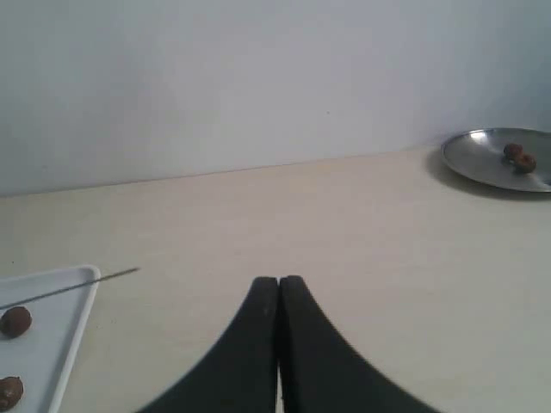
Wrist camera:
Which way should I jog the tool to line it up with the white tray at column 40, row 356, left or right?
Should be left.
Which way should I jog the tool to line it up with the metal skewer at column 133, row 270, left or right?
Should be left.
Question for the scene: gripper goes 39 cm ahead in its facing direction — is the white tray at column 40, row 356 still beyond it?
Nope.
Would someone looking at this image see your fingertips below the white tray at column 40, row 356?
Nope.
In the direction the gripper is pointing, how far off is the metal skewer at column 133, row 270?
12.7 in in the pointing direction.
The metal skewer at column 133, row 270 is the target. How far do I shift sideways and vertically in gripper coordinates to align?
The gripper should go 6.2 in left and 7.1 in down.
